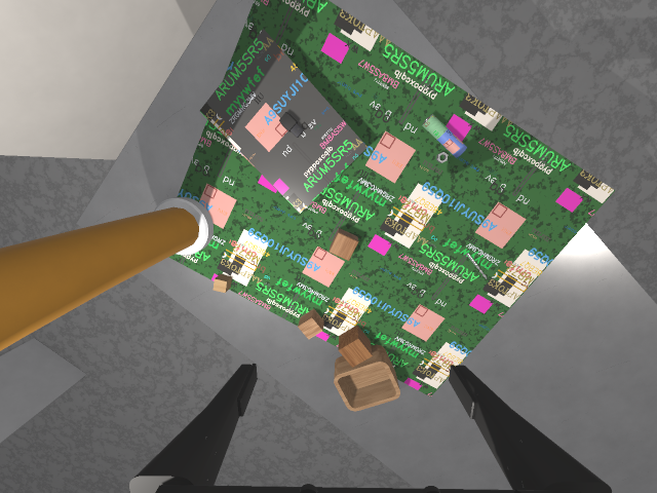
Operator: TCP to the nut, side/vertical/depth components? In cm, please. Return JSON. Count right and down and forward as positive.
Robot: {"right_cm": 13.6, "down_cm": -12.8, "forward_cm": 27.1}
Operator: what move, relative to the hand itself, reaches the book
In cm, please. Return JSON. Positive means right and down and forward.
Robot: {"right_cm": -10.3, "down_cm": -15.8, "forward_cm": 25.3}
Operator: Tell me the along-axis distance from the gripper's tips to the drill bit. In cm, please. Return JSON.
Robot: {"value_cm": 27.7}
